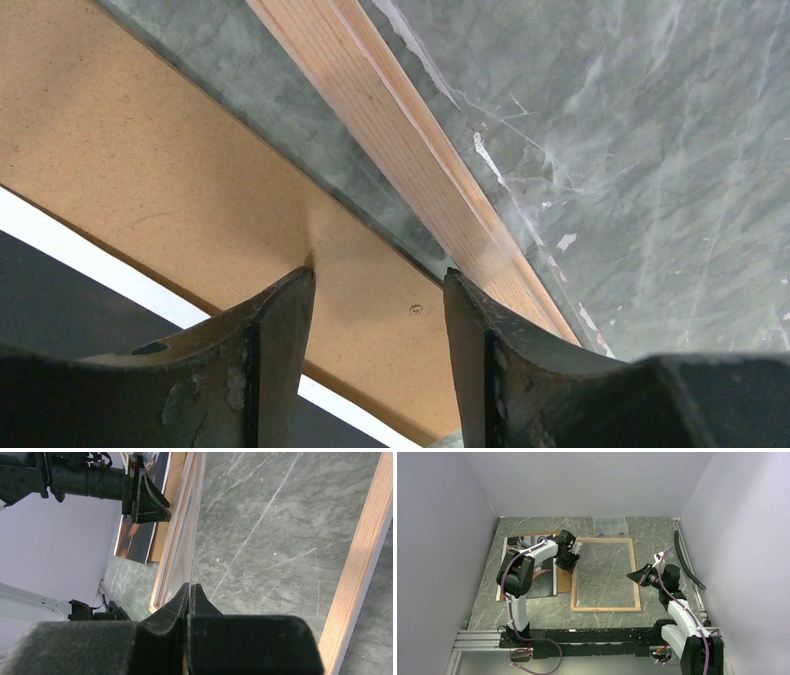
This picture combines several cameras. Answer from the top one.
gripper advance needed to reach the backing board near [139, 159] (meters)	0.013
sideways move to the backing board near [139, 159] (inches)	2.9 to the left
